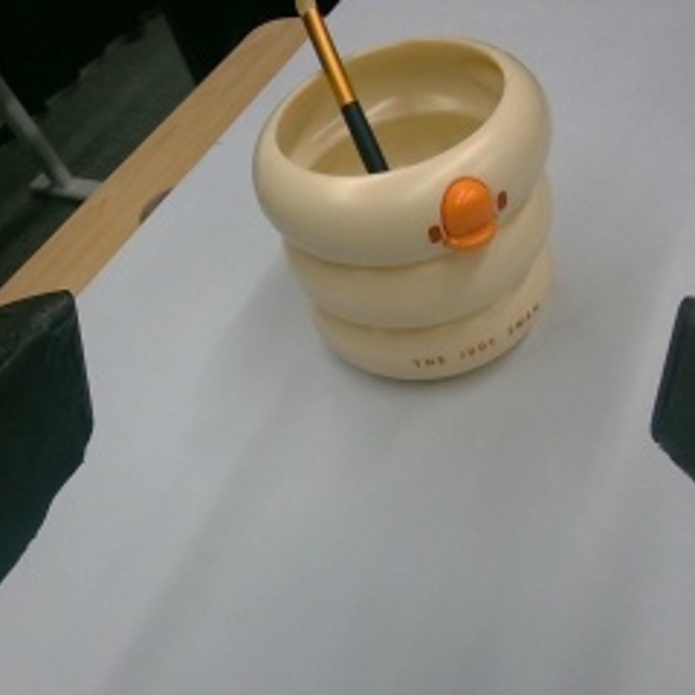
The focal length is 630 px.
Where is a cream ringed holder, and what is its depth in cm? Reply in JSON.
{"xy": [409, 218], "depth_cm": 18.5}
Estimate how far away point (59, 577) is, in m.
0.250
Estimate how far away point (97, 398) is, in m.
0.307
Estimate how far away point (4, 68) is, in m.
2.037
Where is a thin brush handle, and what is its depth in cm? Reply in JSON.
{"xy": [346, 94], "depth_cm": 22.1}
